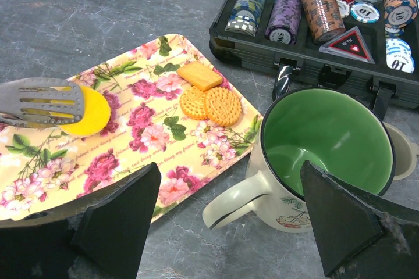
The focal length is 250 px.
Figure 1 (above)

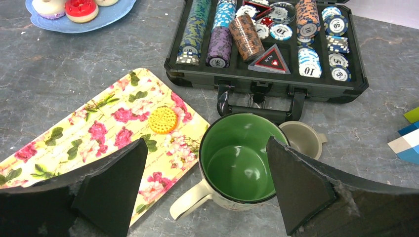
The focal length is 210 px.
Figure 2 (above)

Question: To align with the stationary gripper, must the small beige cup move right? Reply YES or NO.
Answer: NO

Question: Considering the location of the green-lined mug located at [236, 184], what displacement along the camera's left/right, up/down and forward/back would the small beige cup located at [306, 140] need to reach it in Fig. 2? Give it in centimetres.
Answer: 10.2 left, then 6.5 down, then 0.4 forward

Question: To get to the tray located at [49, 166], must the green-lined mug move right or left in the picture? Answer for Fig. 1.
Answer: left

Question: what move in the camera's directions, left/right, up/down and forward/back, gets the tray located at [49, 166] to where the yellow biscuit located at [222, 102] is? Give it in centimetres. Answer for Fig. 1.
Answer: 18.5 right, then 7.4 up, then 3.0 forward

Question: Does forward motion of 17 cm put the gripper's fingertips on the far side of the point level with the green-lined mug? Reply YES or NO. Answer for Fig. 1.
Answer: YES

